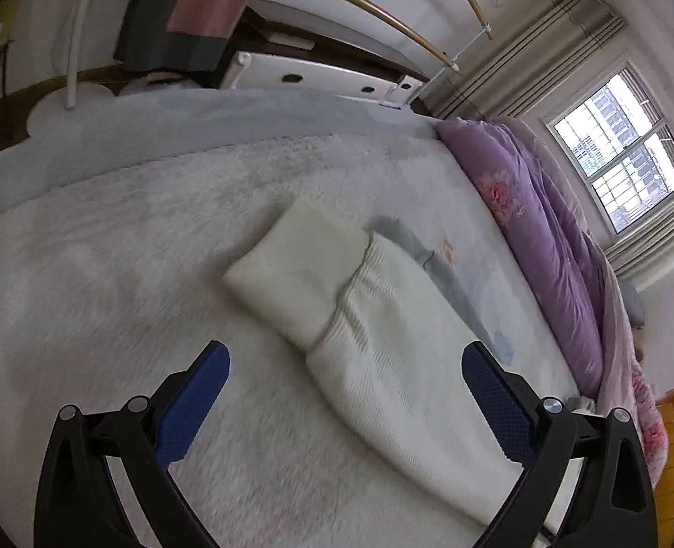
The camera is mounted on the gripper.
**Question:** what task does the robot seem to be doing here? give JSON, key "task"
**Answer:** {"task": "handling or folding a cream knit garment on a bed"}

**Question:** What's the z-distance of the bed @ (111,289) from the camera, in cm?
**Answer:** 11.1

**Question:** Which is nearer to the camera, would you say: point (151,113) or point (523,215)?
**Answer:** point (151,113)

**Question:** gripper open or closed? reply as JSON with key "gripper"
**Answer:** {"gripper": "open"}

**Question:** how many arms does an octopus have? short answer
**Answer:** eight arms

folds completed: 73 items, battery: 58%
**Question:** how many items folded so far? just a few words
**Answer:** 73 items

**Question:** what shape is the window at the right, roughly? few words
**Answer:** roughly rectangular

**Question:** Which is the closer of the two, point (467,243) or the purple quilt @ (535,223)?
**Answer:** point (467,243)

